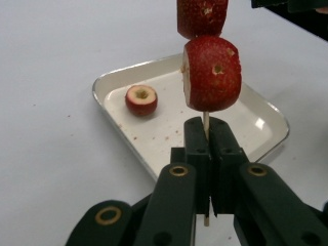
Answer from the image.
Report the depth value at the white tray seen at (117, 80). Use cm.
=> 22.7 centimeters, roughly.
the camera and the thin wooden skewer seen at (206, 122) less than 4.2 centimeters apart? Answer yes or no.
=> no
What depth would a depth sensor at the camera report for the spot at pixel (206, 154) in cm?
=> Roughly 7.8 centimeters.
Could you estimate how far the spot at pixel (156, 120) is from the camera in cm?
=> 20.8 centimeters, roughly.
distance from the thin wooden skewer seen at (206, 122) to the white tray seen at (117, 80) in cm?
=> Around 15.2 centimeters, point to point.
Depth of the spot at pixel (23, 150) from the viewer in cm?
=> Maybe 17.3 centimeters.
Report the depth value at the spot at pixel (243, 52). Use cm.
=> Its depth is about 33.5 centimeters.
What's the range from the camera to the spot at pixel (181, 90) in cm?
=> Looks like 24.3 centimeters.
